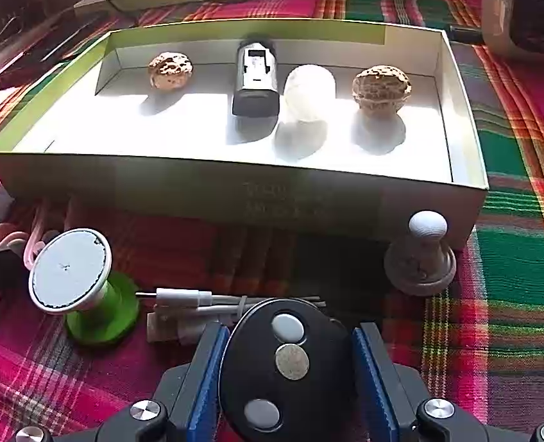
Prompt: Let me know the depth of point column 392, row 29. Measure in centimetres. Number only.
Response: 22.2

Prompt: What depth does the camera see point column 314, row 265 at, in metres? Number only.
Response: 0.151

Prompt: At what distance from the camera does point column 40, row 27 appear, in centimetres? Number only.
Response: 49.0

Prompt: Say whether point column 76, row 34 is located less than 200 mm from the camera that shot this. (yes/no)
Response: No

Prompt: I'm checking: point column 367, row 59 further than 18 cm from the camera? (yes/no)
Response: Yes

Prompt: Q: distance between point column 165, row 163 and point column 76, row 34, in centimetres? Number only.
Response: 33.6

